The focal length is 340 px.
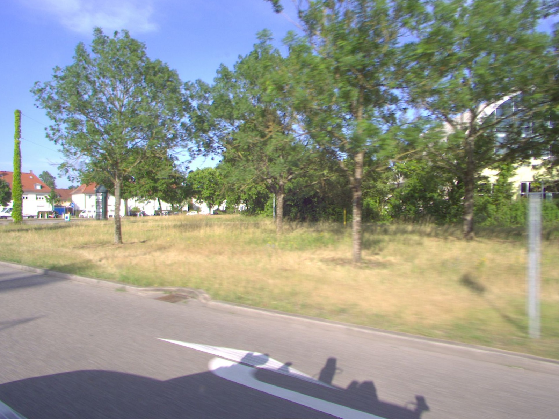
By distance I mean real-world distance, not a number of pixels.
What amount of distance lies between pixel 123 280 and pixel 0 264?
6145 millimetres

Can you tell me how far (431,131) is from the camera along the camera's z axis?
7.49m

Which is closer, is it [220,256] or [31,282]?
[31,282]

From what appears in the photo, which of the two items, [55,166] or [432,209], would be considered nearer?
[55,166]

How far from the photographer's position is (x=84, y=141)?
1446 cm

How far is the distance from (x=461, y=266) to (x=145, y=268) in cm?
811

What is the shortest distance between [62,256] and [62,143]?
31.5ft

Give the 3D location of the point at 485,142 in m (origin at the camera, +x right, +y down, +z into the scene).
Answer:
(9.99, -3.10, 16.35)

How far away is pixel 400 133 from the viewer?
27.1ft

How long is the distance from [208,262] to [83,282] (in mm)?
3113

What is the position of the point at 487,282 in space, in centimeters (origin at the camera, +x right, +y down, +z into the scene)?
(457, 154, 734)

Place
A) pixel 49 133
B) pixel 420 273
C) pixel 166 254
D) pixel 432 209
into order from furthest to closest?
pixel 432 209
pixel 49 133
pixel 166 254
pixel 420 273

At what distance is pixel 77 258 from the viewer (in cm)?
1116

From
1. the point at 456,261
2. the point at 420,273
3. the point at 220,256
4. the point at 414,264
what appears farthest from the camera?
the point at 220,256

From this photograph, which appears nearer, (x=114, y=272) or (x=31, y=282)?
(x=31, y=282)

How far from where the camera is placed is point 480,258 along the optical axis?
903 cm

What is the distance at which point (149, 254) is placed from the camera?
13042 millimetres

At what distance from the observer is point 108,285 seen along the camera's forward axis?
298 inches

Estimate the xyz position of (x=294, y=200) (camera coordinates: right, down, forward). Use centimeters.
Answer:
(149, -84, 3381)

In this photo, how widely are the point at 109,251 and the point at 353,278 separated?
10275 millimetres

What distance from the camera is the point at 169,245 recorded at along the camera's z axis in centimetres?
1513

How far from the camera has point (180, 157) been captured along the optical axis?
1819 centimetres

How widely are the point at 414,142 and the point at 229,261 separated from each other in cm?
609
